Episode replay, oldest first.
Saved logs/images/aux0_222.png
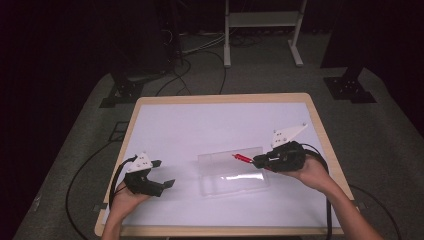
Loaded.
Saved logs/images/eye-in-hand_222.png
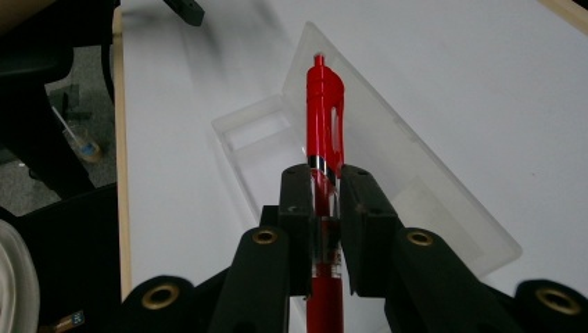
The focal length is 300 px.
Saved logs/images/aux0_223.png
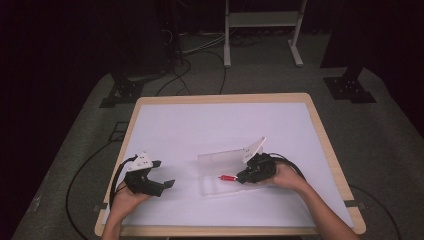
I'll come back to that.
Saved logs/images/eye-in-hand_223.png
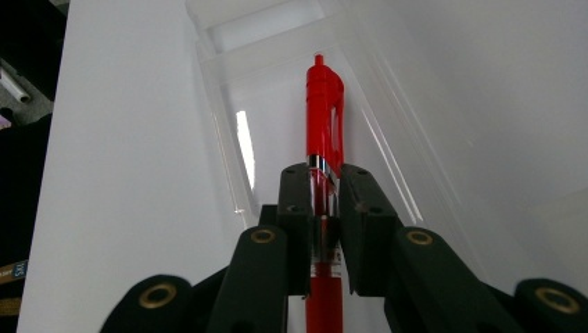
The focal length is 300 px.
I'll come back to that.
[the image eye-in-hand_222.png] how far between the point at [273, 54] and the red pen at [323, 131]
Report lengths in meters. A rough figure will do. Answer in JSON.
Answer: {"result_m": 0.28}
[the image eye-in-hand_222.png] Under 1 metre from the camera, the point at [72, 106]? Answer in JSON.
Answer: {"result": false}
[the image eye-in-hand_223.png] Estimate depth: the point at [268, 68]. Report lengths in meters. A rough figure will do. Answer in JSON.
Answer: {"result_m": 0.16}
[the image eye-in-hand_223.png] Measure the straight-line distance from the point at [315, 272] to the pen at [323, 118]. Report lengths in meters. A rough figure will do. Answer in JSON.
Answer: {"result_m": 0.05}
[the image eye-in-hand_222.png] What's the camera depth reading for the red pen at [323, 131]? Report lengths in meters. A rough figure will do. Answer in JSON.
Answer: {"result_m": 0.10}
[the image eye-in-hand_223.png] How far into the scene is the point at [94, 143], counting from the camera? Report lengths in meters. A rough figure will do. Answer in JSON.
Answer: {"result_m": 0.16}
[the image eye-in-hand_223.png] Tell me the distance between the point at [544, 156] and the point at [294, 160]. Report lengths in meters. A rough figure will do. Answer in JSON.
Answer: {"result_m": 0.10}
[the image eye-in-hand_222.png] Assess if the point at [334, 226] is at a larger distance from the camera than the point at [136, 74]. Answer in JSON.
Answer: {"result": false}
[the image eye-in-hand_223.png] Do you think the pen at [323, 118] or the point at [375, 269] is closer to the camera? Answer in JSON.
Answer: {"result": "point at [375, 269]"}
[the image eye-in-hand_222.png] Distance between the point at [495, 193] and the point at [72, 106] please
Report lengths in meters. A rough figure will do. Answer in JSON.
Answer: {"result_m": 1.60}
